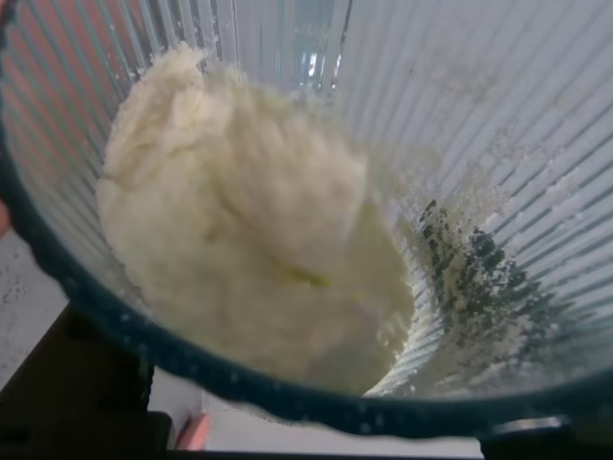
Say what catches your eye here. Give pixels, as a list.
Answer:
- cup (525, 141)

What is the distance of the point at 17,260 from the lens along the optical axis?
0.19 meters

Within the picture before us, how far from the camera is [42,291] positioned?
217mm

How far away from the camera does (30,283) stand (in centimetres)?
20.4

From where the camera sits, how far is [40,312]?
0.720 ft

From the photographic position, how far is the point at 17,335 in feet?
0.68

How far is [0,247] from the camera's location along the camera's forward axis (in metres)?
0.18
